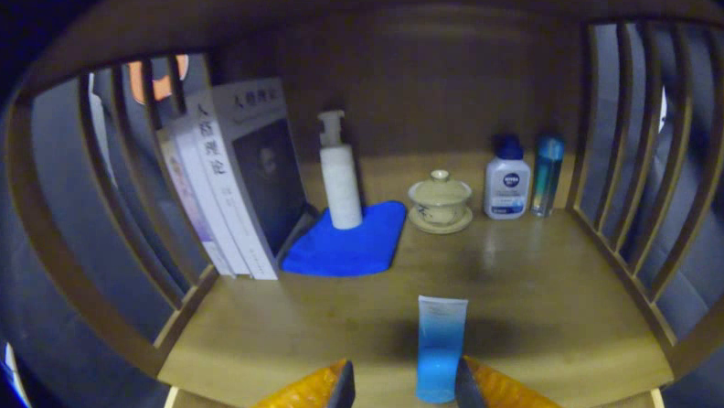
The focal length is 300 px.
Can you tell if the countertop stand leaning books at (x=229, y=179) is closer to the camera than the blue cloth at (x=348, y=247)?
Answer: Yes.
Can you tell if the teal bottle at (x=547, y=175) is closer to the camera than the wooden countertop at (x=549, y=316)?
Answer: No.
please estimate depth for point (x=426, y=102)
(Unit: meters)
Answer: Point (x=426, y=102) has a depth from the camera of 0.366 m.
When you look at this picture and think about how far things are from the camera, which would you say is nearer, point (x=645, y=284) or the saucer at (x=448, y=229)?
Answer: In the depth comparison of point (x=645, y=284) and the saucer at (x=448, y=229), the closer one is point (x=645, y=284).
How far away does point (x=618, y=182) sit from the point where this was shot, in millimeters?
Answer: Along the camera's viewing axis, point (x=618, y=182) is 253 mm out.
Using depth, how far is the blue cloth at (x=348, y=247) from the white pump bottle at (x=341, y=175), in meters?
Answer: A straight line from the blue cloth at (x=348, y=247) to the white pump bottle at (x=341, y=175) would be 0.109 m long.
